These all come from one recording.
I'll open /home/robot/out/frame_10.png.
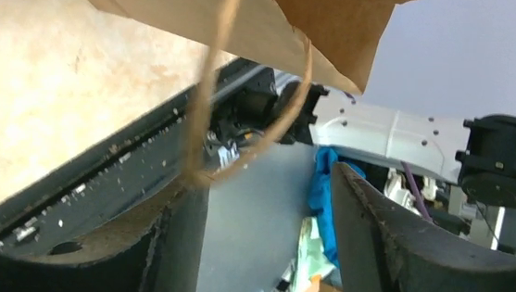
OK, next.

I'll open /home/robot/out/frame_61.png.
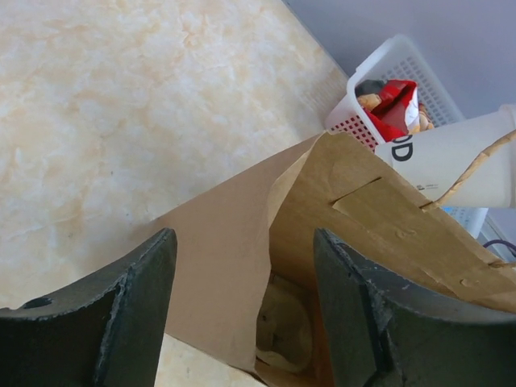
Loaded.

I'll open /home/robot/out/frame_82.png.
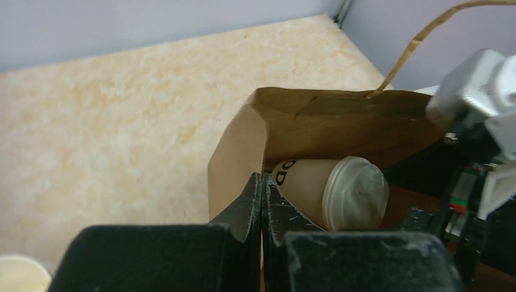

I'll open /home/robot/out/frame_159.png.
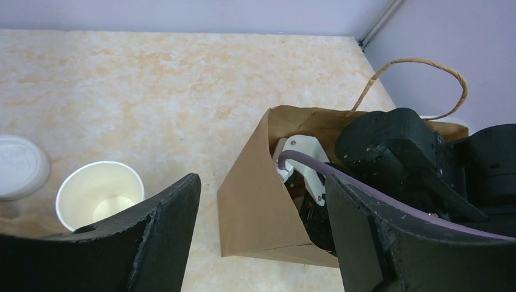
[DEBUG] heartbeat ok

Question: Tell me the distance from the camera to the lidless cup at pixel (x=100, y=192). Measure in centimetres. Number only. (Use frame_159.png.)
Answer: 36.5

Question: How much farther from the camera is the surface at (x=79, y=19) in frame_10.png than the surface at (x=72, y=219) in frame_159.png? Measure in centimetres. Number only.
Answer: 9.6

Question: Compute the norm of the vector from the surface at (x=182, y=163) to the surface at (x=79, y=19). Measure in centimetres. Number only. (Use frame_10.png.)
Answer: 24.1

